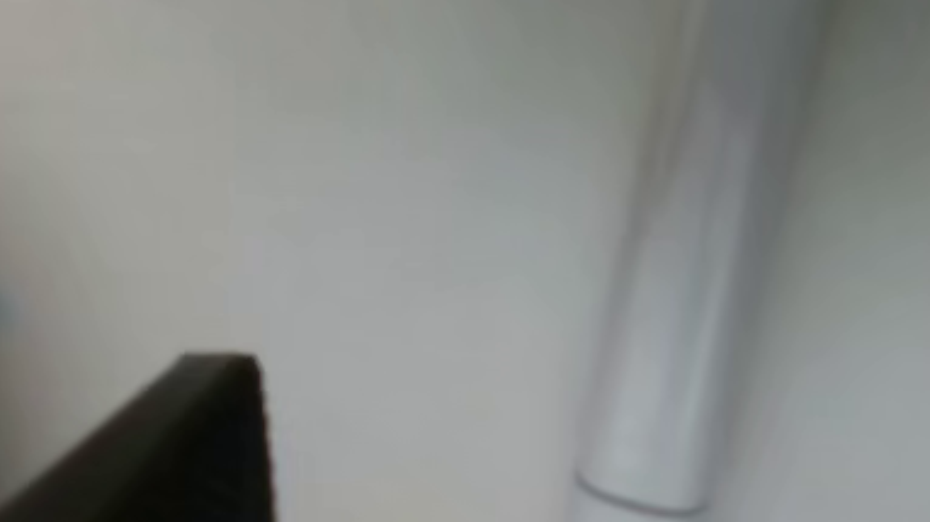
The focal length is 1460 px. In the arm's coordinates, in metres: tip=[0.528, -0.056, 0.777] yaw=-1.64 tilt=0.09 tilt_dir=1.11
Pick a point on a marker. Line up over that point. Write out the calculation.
Marker: at (761, 18)
Spot straight below the gripper: (727, 153)
Offset right in the image: about 0.003 m
Offset up in the image: about 0.017 m
Image right, in the arm's axes = (cos(yaw), sin(yaw)) = (cos(-1.64), sin(-1.64)) = (-0.069, -0.998)
Image up, in the arm's axes = (-sin(yaw), cos(yaw)) = (0.998, -0.069)
Move = offset right * image right + offset up * image up = 0.003 * (-0.069, -0.998) + 0.017 * (0.998, -0.069) = (0.017, -0.004) m
New position = tip + move = (0.528, -0.056) + (0.017, -0.004) = (0.545, -0.060) m
Distance to move = sqrt(0.017^2 + (-0.004)^2) = 0.017 m
Lined up to begin with (within 0.02 m)? 0.017 < 0.02, so yes
